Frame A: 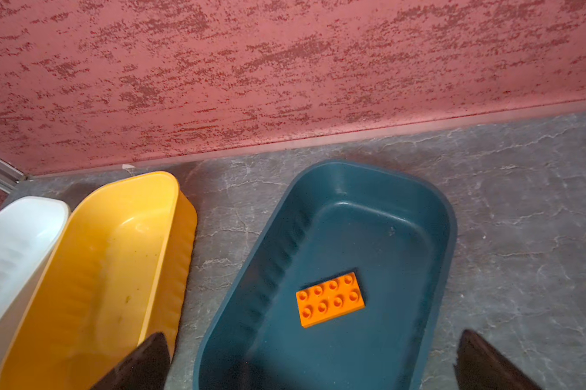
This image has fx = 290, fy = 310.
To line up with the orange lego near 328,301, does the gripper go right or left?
right
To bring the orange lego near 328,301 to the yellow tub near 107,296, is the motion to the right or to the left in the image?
left
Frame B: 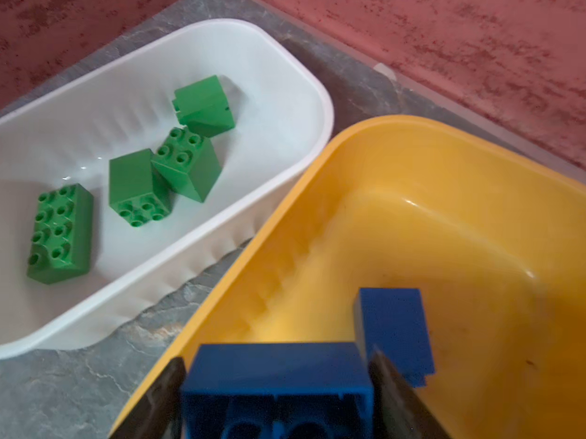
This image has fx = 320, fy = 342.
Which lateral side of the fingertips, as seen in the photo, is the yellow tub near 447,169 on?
right
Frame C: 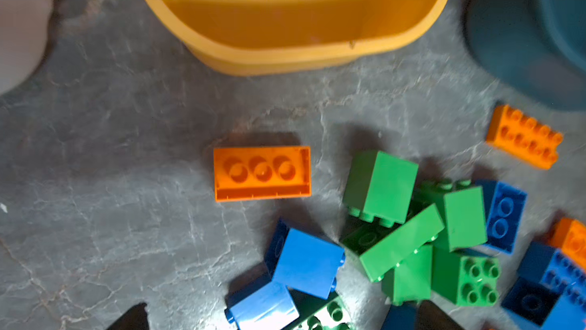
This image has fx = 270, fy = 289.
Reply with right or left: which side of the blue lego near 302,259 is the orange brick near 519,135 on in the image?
right
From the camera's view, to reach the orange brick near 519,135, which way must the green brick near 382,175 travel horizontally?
right
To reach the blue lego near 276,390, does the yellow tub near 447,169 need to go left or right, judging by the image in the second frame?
left
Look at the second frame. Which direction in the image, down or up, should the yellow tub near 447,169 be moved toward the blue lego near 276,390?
down
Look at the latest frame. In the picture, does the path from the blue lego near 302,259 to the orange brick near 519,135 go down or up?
up
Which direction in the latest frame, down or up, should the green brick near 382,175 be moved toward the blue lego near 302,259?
down
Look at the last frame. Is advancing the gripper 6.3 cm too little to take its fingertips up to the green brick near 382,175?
yes
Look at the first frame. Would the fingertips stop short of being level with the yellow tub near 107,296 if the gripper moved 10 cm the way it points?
yes
